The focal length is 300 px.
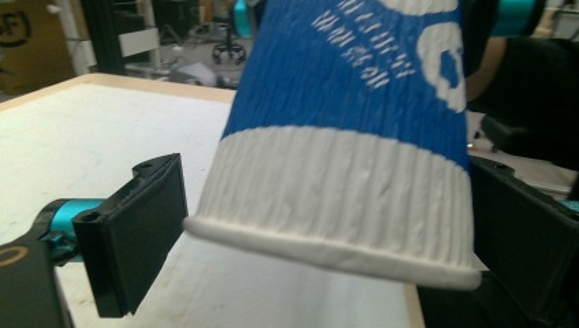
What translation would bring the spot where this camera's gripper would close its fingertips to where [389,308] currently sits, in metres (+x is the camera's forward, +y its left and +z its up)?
(0.084, -0.058, -0.089)

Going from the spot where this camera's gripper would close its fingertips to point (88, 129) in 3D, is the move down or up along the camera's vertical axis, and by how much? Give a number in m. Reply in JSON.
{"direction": "up", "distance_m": 0.052}

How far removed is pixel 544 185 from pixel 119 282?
7.486 ft

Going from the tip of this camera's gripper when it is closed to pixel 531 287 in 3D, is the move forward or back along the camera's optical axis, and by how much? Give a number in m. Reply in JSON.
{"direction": "back", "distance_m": 0.046}

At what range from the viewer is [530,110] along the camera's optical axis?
26.7 centimetres

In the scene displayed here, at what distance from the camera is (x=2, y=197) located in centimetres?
25.8

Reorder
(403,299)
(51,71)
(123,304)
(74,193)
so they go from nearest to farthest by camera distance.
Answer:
(123,304), (403,299), (74,193), (51,71)

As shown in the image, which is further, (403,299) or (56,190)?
(56,190)

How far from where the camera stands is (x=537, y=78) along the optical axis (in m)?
0.25

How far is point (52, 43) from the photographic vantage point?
6.478 ft

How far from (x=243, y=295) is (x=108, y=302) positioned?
146 millimetres

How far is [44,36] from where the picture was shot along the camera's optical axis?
1.94m

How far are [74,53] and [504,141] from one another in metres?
2.23

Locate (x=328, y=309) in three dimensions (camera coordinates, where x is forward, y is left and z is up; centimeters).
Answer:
(19.4, -2.5, -9.6)

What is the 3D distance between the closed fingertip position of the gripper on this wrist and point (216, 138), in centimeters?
29.0

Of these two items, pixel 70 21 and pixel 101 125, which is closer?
pixel 101 125

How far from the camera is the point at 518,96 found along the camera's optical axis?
10.23 inches

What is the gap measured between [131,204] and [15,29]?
101.73 inches

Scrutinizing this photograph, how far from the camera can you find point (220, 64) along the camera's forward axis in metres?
2.94

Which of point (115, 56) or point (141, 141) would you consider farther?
point (115, 56)

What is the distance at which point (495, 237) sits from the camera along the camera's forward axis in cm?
7.9

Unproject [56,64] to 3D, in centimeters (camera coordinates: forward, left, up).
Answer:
(202.8, 160.9, 68.3)

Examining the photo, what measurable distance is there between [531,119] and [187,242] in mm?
327

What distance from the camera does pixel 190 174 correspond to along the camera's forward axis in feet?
1.02

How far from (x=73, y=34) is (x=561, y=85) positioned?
229.5 cm

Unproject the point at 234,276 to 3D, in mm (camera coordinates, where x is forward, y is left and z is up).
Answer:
(209, 39, -80)

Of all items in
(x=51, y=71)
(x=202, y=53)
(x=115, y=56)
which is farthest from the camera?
(x=202, y=53)
